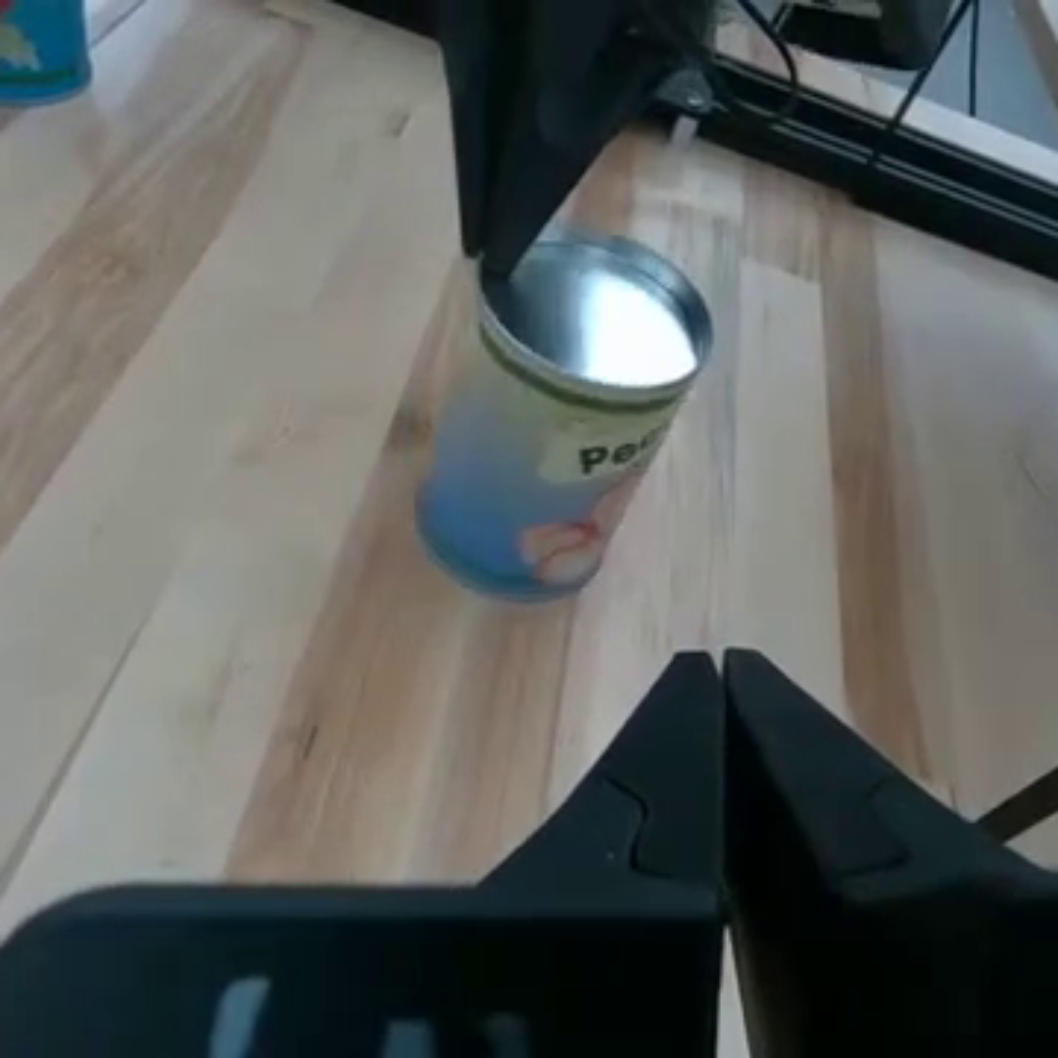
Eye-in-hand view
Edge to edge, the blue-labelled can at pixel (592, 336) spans 0.058 meters.
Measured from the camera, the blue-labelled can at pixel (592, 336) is 0.252 meters away.
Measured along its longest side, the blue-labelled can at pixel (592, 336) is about 0.118 meters.
